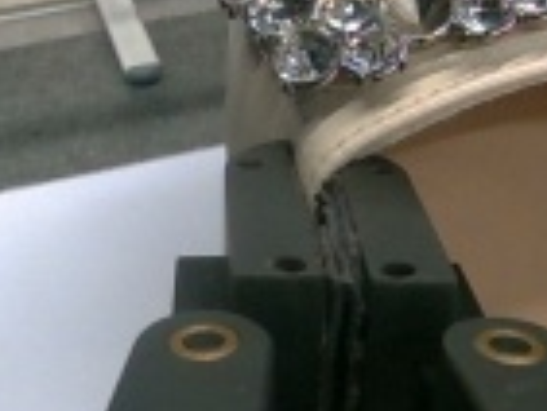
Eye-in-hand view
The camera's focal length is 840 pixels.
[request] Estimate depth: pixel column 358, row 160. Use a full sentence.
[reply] From the viewpoint of this photo, pixel column 358, row 160 is 4.5 inches away.
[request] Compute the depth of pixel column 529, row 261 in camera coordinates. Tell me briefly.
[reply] The depth of pixel column 529, row 261 is 6.6 inches.
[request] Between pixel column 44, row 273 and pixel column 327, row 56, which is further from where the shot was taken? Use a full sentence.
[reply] For pixel column 327, row 56 versus pixel column 44, row 273, the deeper object is pixel column 44, row 273.
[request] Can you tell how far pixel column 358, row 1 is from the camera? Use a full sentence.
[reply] Relative to the camera, pixel column 358, row 1 sits at a depth of 4.5 inches.
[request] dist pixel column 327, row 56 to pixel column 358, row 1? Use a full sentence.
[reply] The Euclidean distance from pixel column 327, row 56 to pixel column 358, row 1 measures 0.4 inches.
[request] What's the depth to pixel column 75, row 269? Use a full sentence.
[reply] From the viewpoint of this photo, pixel column 75, row 269 is 14.7 inches away.
